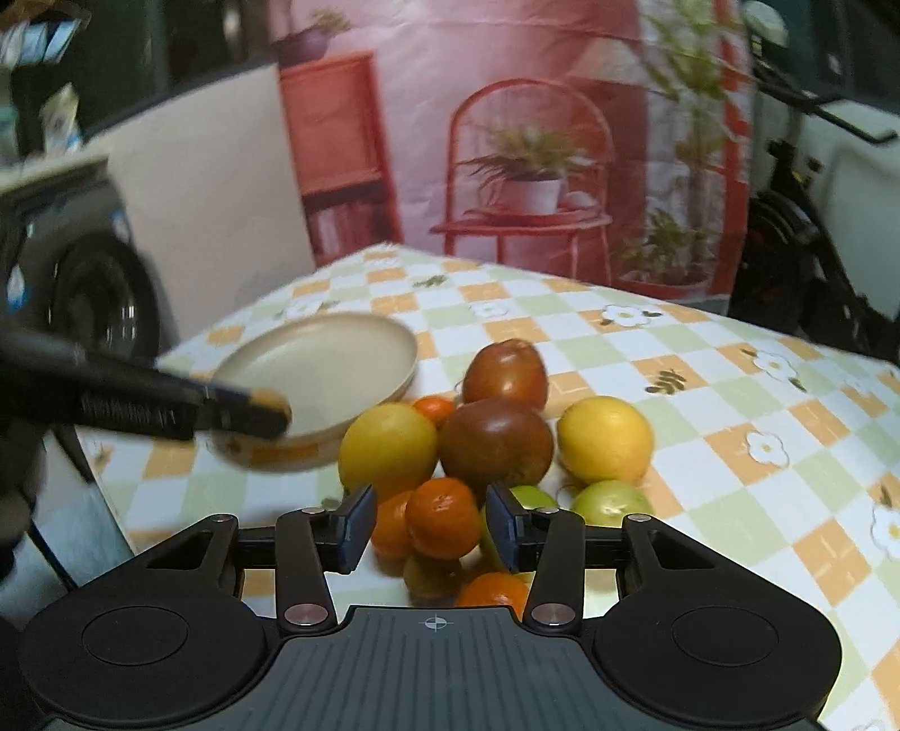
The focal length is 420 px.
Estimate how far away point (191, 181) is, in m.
1.00
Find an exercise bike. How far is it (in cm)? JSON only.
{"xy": [779, 293], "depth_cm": 93.5}
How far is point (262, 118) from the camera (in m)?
0.94
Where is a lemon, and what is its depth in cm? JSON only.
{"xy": [388, 450], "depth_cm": 22.9}
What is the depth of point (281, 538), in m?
0.08
